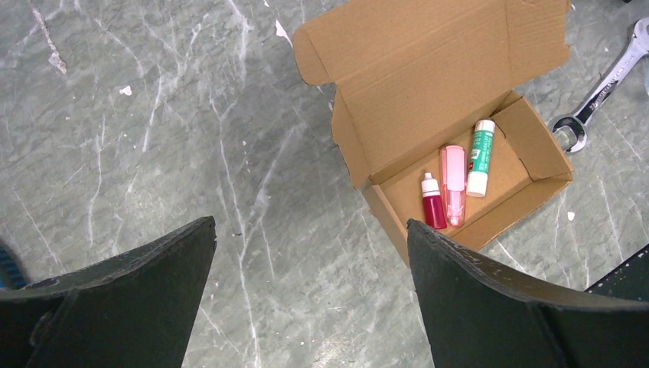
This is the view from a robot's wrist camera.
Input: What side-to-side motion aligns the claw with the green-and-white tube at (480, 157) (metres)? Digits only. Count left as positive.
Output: -0.169
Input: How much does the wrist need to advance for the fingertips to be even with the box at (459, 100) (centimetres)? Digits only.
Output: 17.6
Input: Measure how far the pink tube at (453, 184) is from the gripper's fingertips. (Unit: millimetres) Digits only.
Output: 240
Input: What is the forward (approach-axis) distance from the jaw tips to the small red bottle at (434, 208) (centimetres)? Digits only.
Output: 11.4
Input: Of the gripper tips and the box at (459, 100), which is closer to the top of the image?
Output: the box at (459, 100)
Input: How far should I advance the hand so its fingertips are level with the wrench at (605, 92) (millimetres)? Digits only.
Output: 253
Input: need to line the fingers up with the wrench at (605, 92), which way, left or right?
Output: right
